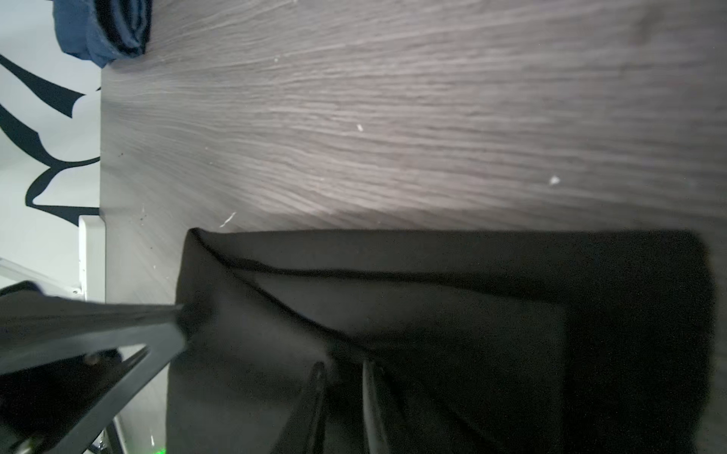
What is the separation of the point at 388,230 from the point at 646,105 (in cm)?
6.8

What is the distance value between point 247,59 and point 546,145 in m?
0.156

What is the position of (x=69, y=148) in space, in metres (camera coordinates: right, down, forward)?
(-0.494, -0.132, 0.446)

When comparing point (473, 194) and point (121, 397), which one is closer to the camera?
point (473, 194)

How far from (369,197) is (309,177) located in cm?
3.5

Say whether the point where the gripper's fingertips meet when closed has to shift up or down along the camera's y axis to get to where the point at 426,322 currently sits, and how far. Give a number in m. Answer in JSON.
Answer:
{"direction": "up", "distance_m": 0.023}

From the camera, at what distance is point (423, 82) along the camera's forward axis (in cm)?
8.5

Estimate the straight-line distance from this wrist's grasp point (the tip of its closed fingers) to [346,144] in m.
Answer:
0.084

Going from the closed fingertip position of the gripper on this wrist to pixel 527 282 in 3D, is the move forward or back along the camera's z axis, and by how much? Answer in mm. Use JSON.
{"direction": "back", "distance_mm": 30}

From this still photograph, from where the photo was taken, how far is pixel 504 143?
0.235ft

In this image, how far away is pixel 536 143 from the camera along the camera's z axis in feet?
0.220

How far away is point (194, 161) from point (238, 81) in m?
0.076

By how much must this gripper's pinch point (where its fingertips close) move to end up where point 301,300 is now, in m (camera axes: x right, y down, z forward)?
(-0.023, -0.021, 0.018)

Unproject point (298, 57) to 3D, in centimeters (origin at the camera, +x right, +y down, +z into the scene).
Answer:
(-2.5, -7.6, 12.2)

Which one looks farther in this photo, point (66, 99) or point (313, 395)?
point (66, 99)

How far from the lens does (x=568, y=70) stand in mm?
63

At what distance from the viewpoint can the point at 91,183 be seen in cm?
47.6

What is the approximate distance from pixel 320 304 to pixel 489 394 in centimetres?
6.4

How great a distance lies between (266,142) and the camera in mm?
139

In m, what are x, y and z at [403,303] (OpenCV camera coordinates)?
(0.017, 0.023, 0.085)

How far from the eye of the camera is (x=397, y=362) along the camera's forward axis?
0.284ft

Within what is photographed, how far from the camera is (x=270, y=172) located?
137 millimetres

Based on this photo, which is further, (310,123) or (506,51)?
(310,123)

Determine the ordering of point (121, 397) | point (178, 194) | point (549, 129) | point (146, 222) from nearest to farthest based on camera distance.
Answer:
point (549, 129) < point (121, 397) < point (178, 194) < point (146, 222)

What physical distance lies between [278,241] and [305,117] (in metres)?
0.057

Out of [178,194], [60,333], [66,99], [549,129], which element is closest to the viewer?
[549,129]

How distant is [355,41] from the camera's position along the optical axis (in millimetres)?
102
